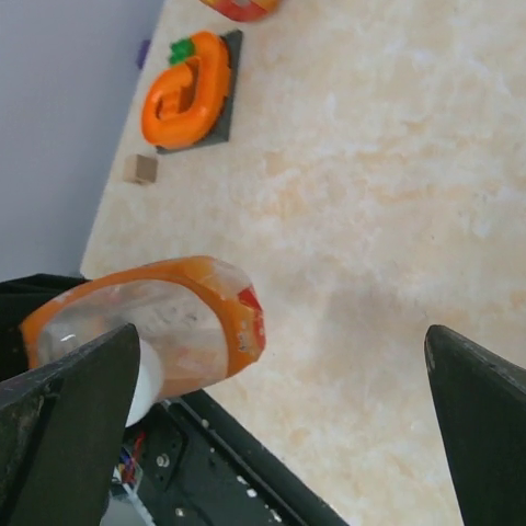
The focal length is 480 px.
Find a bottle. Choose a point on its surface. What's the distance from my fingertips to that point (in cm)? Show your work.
Where the fingertips would meet: at (282, 331), depth ≈ 14.9 cm
Bottle: at (186, 300), depth ≈ 20.9 cm
Forward = object depth − fingertip depth = 20.9 − 14.9 = 6.0 cm
Right of the fingertips ≈ -4.4 cm
Down from the fingertips ≈ -0.5 cm
Straight-line distance = √(forward² + right² + down²) = √(6.0² + (-4.4)² + (-0.5)²) = 7.5 cm
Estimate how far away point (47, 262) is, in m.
0.73
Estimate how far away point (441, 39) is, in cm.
36.8
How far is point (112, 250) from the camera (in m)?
0.65
